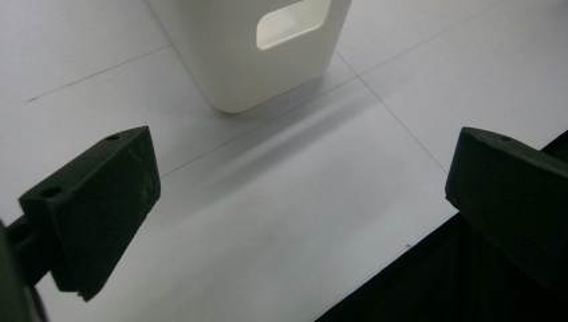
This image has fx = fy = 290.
| pixel (490, 57) z distance from camera | 0.222 m |
| camera depth of pixel (539, 108) | 0.203 m |
| depth of pixel (541, 192) | 0.061 m |
| which farther pixel (548, 130) vs pixel (210, 81) | pixel (548, 130) |
| pixel (232, 157) depth value | 0.175 m |
| pixel (524, 140) z-depth | 0.191 m |
